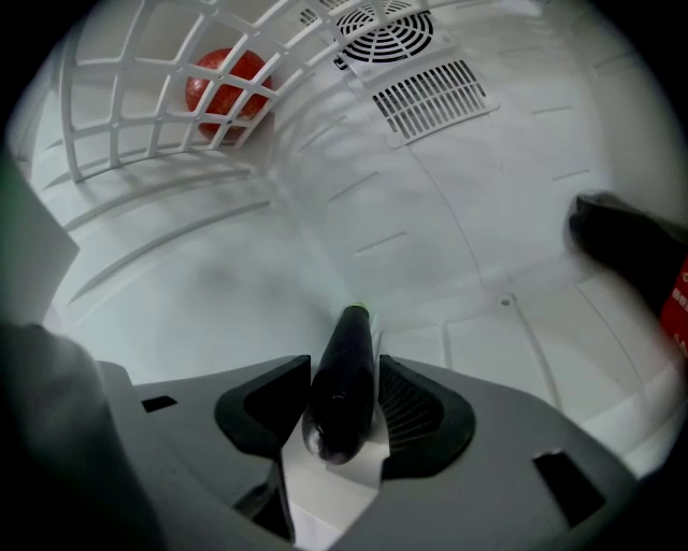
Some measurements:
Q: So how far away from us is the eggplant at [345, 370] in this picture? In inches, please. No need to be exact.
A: About 4 inches.
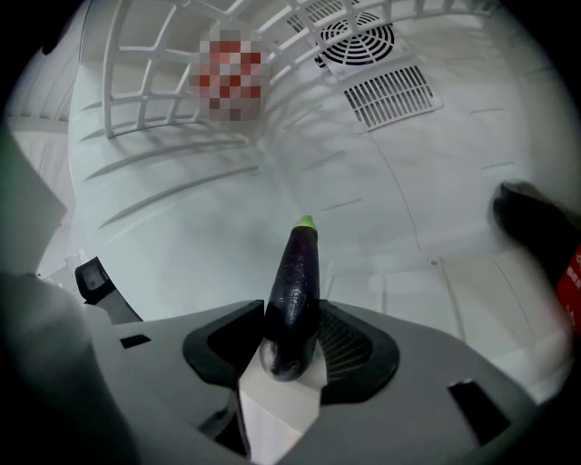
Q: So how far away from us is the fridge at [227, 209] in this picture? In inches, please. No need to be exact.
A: About 5 inches.
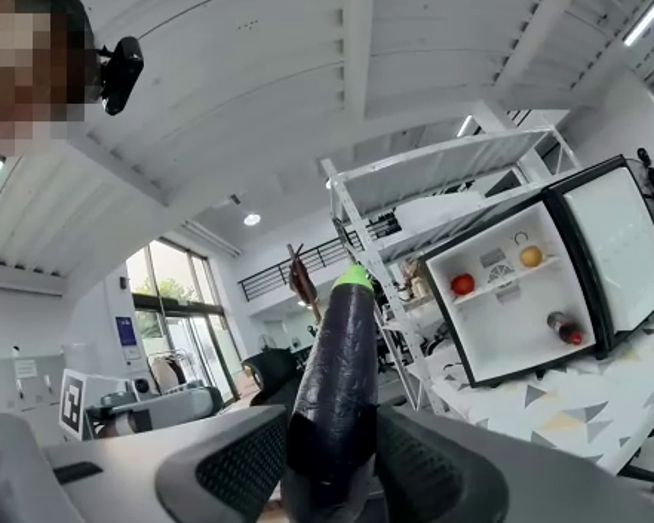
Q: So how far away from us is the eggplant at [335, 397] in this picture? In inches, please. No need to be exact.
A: About 4 inches.
